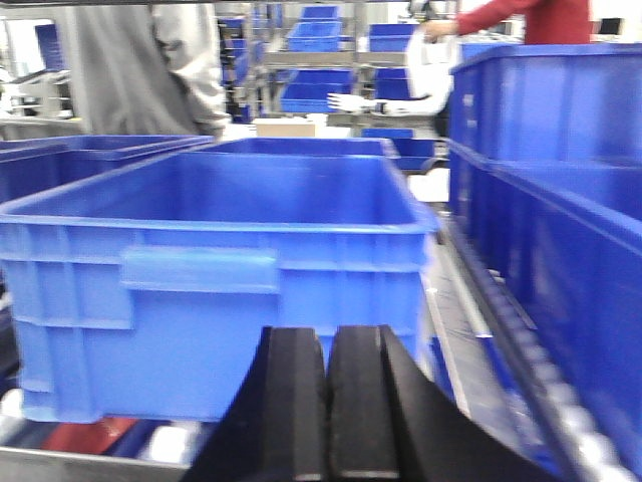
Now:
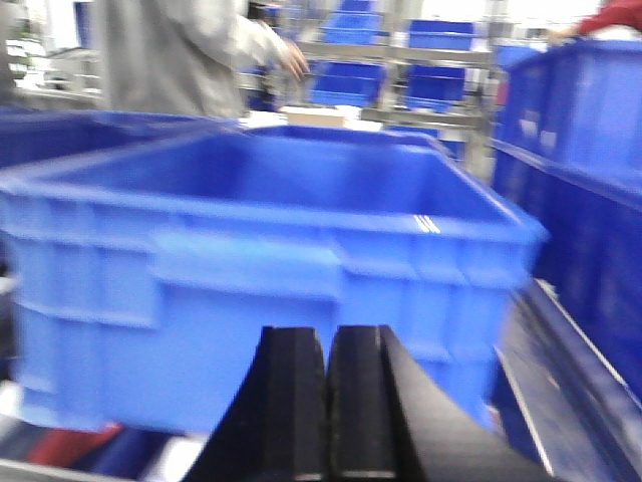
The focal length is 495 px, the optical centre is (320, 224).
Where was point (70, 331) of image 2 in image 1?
[57, 337]
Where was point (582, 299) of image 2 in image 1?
[519, 281]
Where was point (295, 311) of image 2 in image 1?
[243, 304]
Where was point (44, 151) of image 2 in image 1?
[22, 180]
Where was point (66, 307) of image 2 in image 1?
[52, 317]
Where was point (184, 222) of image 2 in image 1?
[143, 237]
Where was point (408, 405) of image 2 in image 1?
on the gripper
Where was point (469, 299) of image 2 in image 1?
[385, 284]
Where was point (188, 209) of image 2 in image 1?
[146, 227]
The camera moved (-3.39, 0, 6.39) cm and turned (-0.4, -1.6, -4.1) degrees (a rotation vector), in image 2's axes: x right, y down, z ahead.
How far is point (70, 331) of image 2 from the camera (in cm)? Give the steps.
Match in image 1: (57, 337)
Lens distortion: small
Corrected for the turn = (57, 337) rotated by (0.4, 1.6, 4.1) degrees = (68, 313)
Shift in y = 313 - 331 = -18 px
Pixels from centre = 313 - 224 = 89 px
Depth = (focal length * move down - pixels from centre * move ahead) / shift = (495 * 0 - 89 * 6.39) / (-18) = (0 - 568.71) / (-18) = -568.71 / (-18) = 31.6 cm
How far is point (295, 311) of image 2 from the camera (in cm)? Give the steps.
Match in image 1: (243, 304)
Lens distortion: small
Corrected for the turn = (243, 304) rotated by (0.4, 1.6, 4.1) degrees = (252, 295)
Shift in x = 252 - 295 = -43 px
Pixels from centre = 252 - 320 = -68 px
Depth = (focal length * move right - pixels from centre * move ahead) / shift = (495 * (-3.39) - (-68) * 6.39) / (-43) = (-1678.05 - (-434.52)) / (-43) = -1243.53 / (-43) = 28.9 cm
